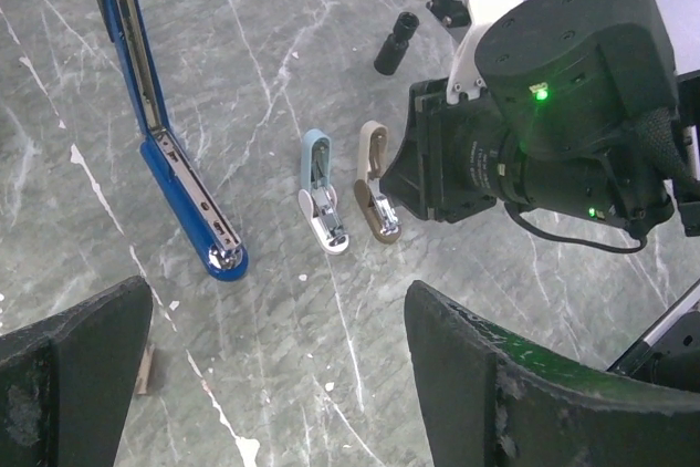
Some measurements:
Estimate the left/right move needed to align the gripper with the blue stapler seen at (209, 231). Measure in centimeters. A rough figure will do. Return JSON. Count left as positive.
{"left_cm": 7}
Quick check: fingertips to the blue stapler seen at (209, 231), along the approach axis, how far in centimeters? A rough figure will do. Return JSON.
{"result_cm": 17}
